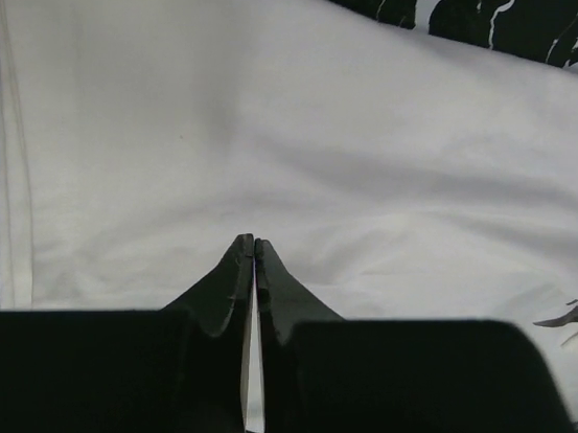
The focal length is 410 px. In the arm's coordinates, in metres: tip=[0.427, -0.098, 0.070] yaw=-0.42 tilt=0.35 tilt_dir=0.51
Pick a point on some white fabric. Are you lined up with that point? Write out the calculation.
White fabric: pixel (191, 103)
Spot straight below the gripper: (232, 176)
Offset right in the image ≈ -0.016 m
Offset up in the image ≈ 0.037 m
Image right, in the arm's axes = (cos(yaw), sin(yaw)) = (cos(-0.42), sin(-0.42)) = (0.913, -0.408)
Image up, in the arm's axes = (-sin(yaw), cos(yaw)) = (0.408, 0.913)
Move = offset right · image right + offset up · image up = -0.016 · (0.913, -0.408) + 0.037 · (0.408, 0.913) = (0.000, 0.040) m
Target = tip + move = (0.427, -0.098) + (0.000, 0.040) = (0.427, -0.058) m
Length of the move = √(0.000² + 0.040²) = 0.040 m
Lined up (within 0.02 m)? 0.040 ≥ 0.02, so no
